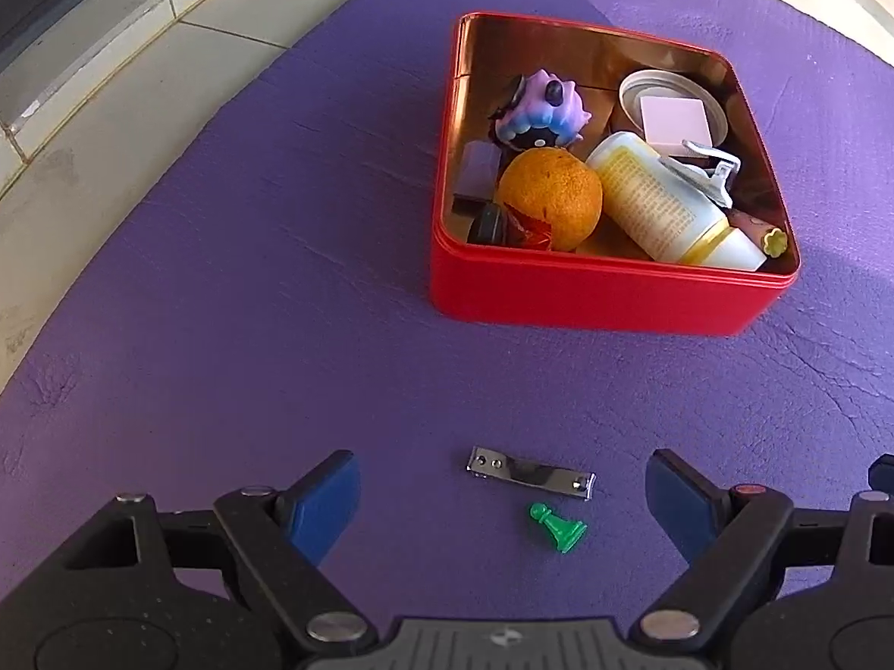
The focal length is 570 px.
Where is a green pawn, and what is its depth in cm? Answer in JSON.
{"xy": [558, 528], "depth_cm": 23.8}
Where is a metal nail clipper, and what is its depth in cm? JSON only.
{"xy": [530, 473], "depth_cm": 24.9}
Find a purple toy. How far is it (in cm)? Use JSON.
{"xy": [549, 108], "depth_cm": 28.8}
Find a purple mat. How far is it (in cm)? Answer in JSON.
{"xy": [208, 312], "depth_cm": 27.0}
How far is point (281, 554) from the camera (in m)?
0.07
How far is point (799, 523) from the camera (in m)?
0.09
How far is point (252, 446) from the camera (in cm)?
24.3
